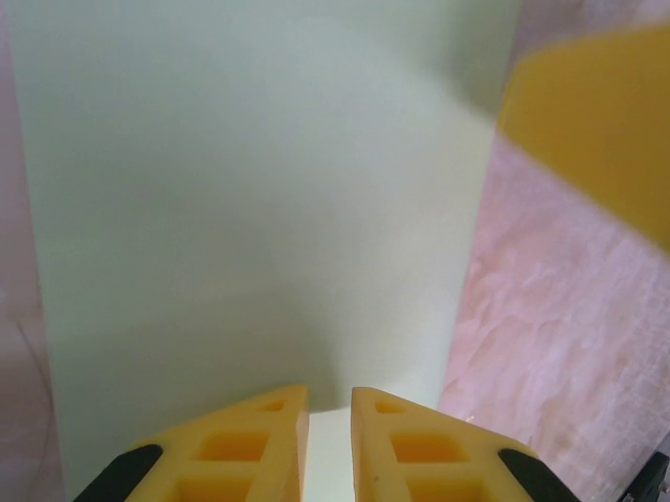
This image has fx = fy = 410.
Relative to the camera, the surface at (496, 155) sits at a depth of 12.1 cm.
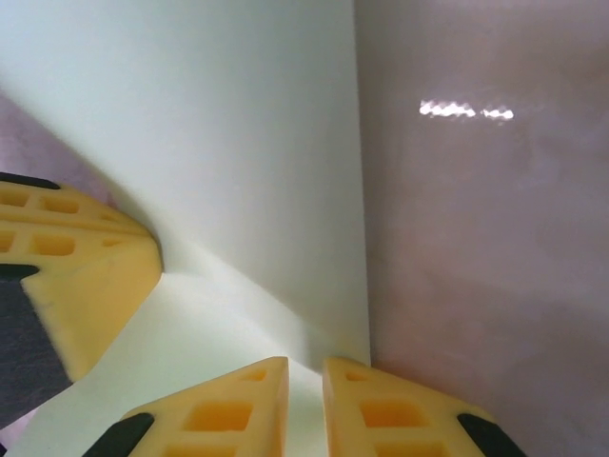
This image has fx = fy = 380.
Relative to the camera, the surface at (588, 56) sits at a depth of 5.1 cm.
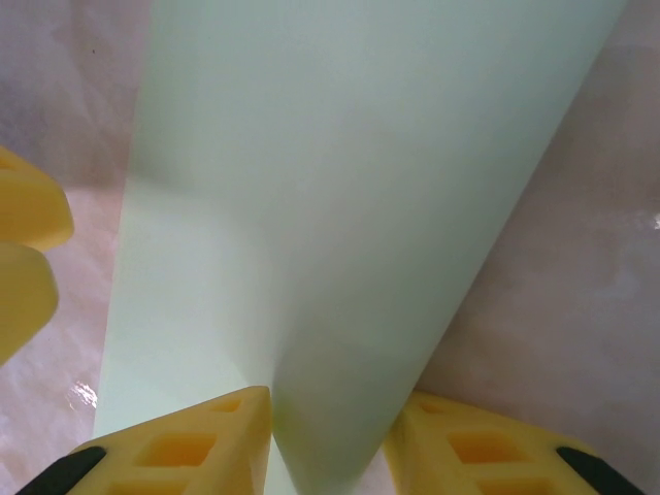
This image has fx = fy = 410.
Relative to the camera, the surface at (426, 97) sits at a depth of 7.0 cm.
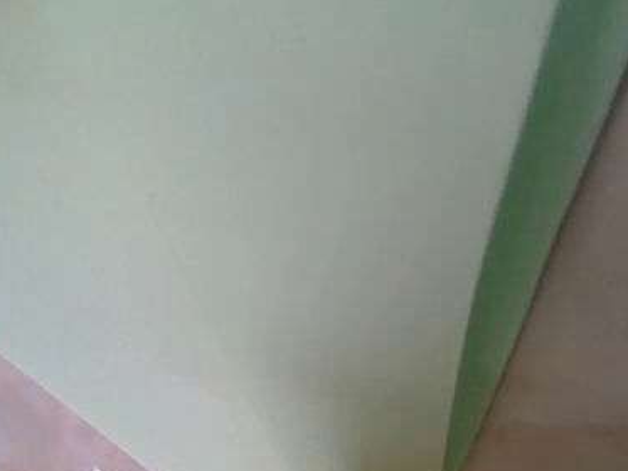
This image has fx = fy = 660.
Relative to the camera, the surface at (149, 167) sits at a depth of 9.0 cm.
